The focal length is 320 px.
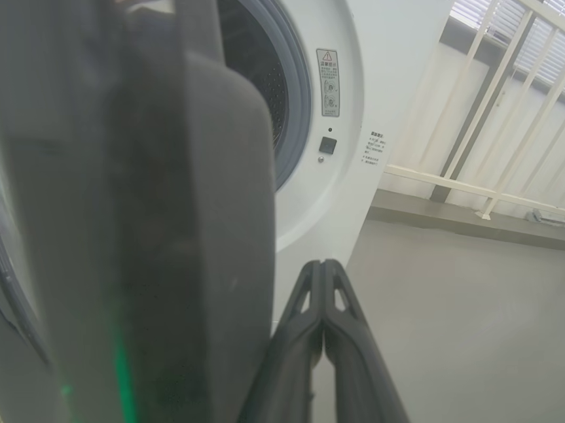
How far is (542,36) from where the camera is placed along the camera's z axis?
1.094 metres

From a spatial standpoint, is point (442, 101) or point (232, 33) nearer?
point (232, 33)

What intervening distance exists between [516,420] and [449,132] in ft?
3.608

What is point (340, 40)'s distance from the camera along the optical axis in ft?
1.218

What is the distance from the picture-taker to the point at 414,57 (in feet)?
1.241

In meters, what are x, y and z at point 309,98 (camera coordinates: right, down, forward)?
(0.035, -0.142, 0.405)

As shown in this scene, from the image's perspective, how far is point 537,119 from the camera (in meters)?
1.266

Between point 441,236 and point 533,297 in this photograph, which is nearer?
point 533,297

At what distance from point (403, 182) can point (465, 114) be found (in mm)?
407

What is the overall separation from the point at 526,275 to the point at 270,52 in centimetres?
137.4

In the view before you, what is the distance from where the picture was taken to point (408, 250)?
1170mm

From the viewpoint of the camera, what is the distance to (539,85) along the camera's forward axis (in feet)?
3.930

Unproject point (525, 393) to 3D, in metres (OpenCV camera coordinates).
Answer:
(0.568, 0.432, 0.668)

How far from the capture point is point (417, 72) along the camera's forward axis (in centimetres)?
38.8

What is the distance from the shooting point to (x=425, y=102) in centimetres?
127.8

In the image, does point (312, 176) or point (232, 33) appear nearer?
point (232, 33)

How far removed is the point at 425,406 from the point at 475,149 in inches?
45.84

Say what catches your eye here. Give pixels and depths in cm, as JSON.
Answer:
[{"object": "white railing", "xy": [535, 113], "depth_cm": 126.4}]
